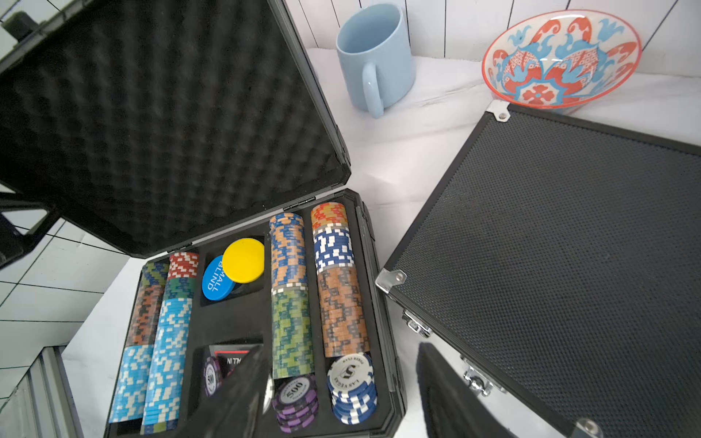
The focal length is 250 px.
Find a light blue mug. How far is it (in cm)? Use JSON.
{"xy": [373, 57], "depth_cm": 30.4}
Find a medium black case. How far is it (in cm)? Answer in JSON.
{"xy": [550, 246], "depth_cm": 18.4}
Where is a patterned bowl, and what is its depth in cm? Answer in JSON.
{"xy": [561, 57], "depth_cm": 26.8}
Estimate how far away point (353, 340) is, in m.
0.195
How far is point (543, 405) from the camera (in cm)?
15.4
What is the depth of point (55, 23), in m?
0.177
